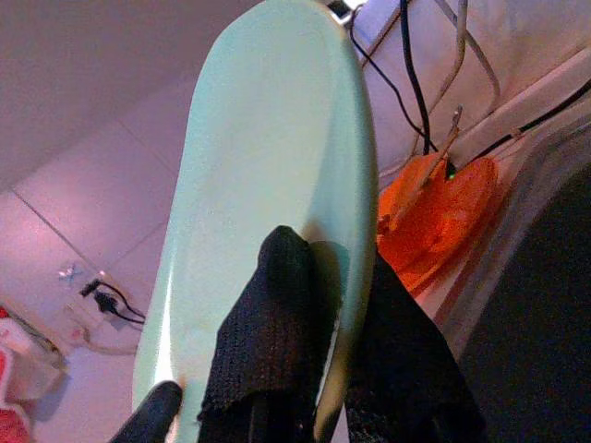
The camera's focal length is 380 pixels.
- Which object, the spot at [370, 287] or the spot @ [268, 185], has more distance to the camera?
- the spot @ [268, 185]
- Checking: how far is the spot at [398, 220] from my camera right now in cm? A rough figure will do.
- ~36 cm
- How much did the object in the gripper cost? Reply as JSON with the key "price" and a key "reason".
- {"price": null, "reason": "The photo doesn't show what the object cost, so I can't tell."}
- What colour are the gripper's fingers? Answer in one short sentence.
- The gripper's fingers are black.
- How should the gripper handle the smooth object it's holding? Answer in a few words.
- Grip its edge firmly but gently.
